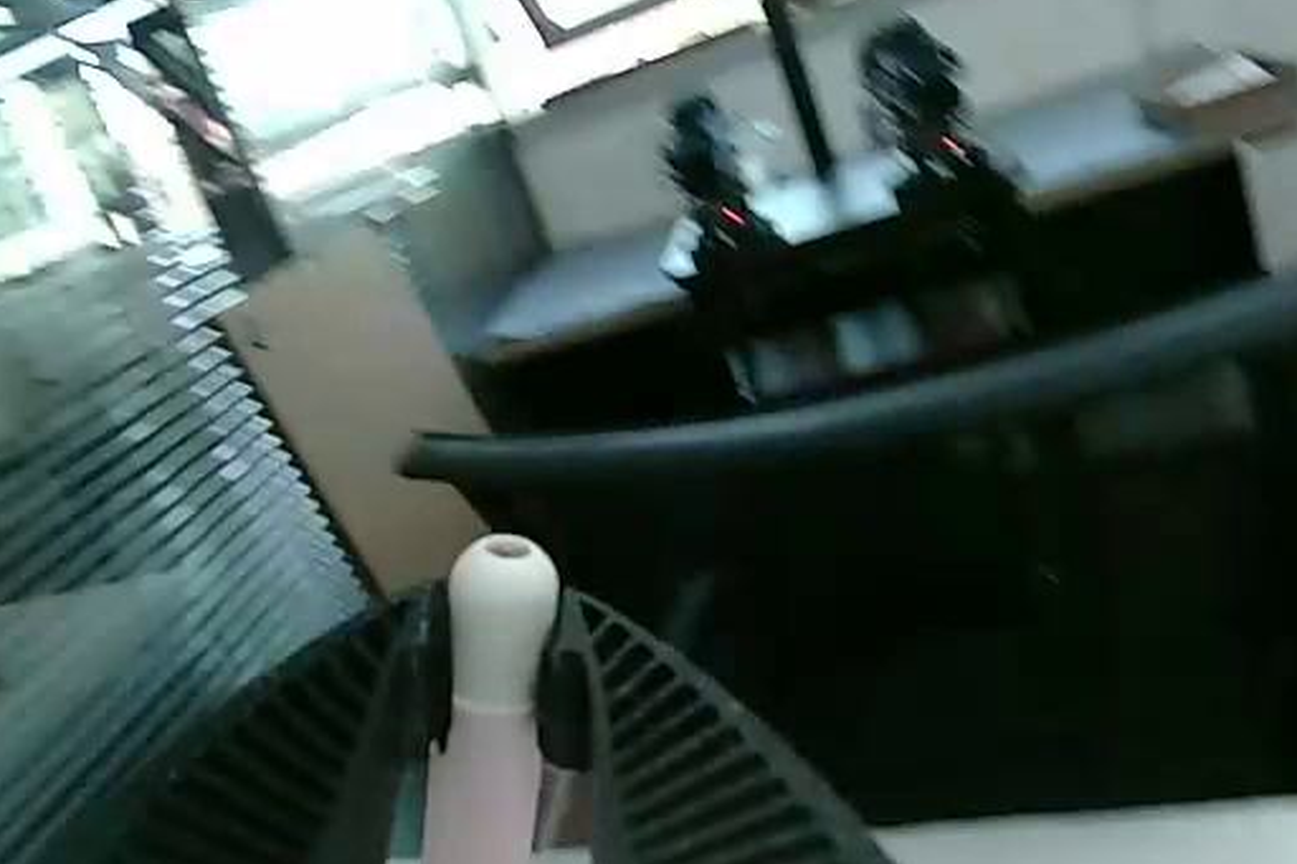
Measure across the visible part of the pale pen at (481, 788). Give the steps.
Physical size ~ 1.3 cm
Edges: (426, 784), (537, 794)
Size in the image = sqrt((537 - 426)**2 + (794 - 784)**2) = 111 px
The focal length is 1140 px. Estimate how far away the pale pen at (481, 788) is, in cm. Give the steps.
Depth = focal length * physical size / size in the image = 1140 * 1.3 / 111 = 13.4 cm
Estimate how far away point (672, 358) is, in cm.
174.9
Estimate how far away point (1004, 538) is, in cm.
65.2
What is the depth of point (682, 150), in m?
1.551
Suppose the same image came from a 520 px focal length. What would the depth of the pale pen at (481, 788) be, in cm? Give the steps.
Depth = focal length * physical size / size in the image = 520 * 1.3 / 111 = 6.1 cm
